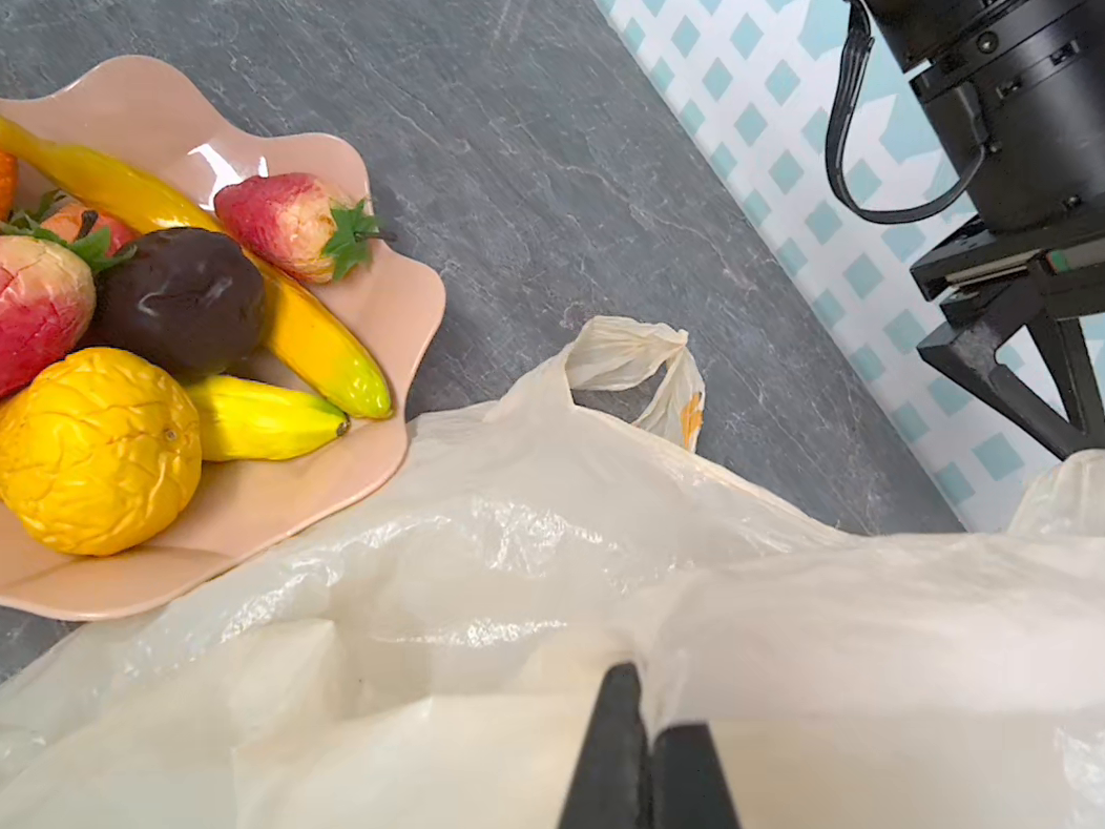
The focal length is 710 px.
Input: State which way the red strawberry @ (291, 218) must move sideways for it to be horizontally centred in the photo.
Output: right
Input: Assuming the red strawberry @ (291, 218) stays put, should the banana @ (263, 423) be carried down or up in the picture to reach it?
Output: up
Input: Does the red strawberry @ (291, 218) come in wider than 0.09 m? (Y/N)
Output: N
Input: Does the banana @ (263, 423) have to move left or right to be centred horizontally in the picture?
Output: right
